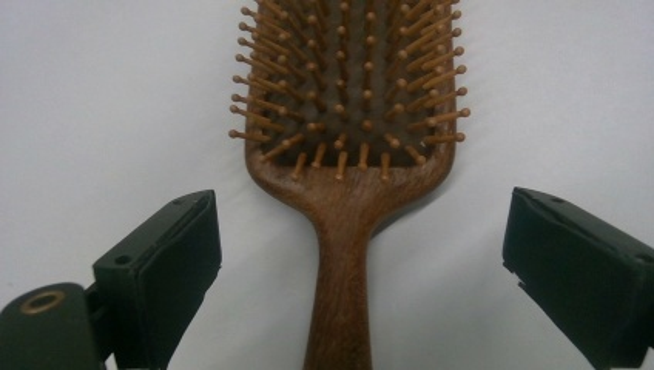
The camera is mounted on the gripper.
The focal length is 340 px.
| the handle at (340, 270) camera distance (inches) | 4.6 |
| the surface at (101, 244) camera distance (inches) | 5.9 |
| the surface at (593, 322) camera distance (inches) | 2.6 |
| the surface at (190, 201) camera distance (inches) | 3.3 |
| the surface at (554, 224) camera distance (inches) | 2.9 |
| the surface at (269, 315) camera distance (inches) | 5.2 |
